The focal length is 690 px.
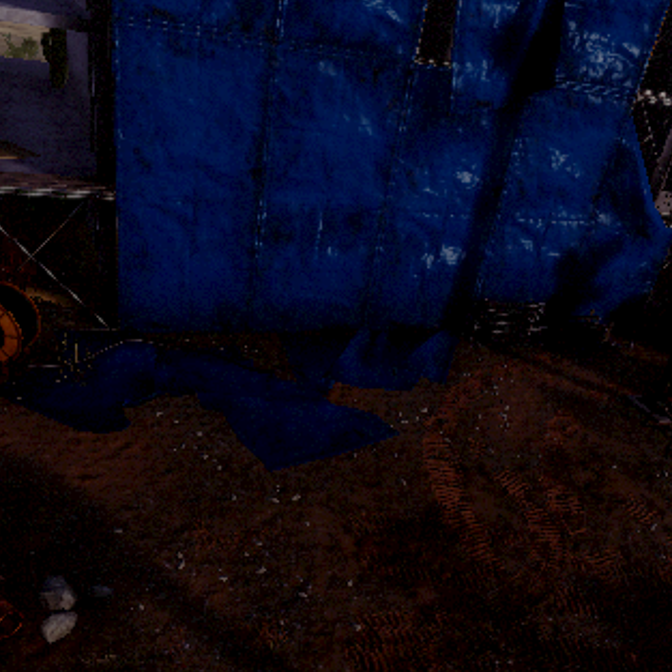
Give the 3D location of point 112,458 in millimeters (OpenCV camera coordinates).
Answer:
(-4945, 2763, 14807)

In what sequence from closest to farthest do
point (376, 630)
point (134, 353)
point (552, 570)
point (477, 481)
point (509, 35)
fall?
point (376, 630)
point (552, 570)
point (477, 481)
point (134, 353)
point (509, 35)

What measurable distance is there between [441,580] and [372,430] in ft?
17.4

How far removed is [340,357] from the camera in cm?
2074

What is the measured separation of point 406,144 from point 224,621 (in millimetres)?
15139

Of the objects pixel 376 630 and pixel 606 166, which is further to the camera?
pixel 606 166

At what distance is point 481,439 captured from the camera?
18072 mm

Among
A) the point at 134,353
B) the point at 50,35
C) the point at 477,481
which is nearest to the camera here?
the point at 477,481

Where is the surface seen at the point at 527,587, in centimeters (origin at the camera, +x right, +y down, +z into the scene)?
(377, 501, 1303)

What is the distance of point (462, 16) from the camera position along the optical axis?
66.2 ft

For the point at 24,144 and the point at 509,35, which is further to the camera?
the point at 24,144

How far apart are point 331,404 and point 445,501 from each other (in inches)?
169

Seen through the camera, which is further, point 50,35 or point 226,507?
point 50,35

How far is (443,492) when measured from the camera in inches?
611

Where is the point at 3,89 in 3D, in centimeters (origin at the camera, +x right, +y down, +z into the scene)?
(-1496, -1070, 3271)

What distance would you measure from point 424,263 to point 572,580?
40.5ft

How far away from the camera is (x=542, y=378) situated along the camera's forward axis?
22271 mm

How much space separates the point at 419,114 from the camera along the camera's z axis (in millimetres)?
21210

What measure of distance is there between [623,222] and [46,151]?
1975cm

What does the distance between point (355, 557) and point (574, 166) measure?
53.4 feet

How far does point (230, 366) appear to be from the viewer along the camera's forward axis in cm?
1943

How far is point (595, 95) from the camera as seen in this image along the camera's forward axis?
75.7 ft

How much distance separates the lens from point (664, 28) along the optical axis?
29956 millimetres
